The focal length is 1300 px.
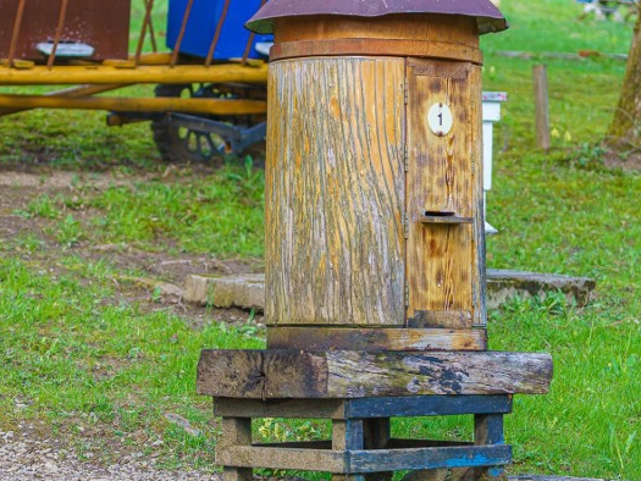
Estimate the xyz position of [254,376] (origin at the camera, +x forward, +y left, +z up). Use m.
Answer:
(4.43, 0.22, -0.46)

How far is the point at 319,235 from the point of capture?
4.51 m

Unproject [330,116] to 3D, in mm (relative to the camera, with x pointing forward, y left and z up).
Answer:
(4507, -34, 431)

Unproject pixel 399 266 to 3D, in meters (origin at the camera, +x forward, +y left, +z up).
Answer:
(4.45, -0.27, -0.09)

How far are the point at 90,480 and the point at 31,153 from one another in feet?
22.2

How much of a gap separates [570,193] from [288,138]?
693cm

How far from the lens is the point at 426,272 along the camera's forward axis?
14.8ft

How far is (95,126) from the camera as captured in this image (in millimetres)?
12972

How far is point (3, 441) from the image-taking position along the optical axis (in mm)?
5560

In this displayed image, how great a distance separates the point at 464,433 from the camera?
588 cm

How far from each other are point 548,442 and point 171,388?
184 cm

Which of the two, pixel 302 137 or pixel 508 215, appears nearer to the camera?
pixel 302 137

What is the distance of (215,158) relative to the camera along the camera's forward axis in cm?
1168

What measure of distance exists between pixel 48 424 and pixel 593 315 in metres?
3.39

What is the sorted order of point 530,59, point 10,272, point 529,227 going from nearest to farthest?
point 10,272 < point 529,227 < point 530,59

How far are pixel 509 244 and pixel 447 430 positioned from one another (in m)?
3.70

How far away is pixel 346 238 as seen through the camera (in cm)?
447

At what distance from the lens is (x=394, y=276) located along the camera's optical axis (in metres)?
4.44

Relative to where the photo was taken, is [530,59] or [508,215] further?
[530,59]

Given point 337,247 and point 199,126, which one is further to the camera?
point 199,126

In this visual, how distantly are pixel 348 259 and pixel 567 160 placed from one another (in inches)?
321

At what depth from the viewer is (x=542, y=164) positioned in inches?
481

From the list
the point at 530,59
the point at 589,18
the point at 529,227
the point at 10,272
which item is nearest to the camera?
the point at 10,272
